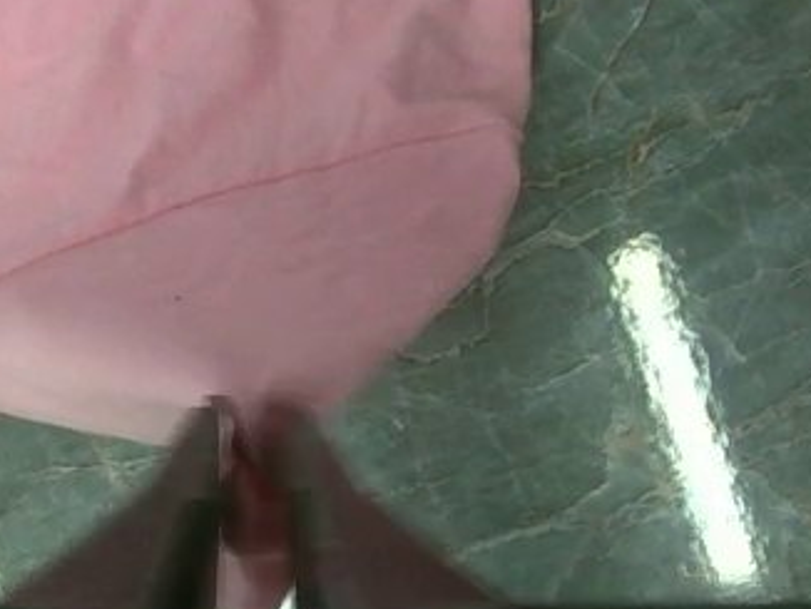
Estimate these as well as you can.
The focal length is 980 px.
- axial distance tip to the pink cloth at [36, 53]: 0.192 m.
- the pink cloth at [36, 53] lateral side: Left.
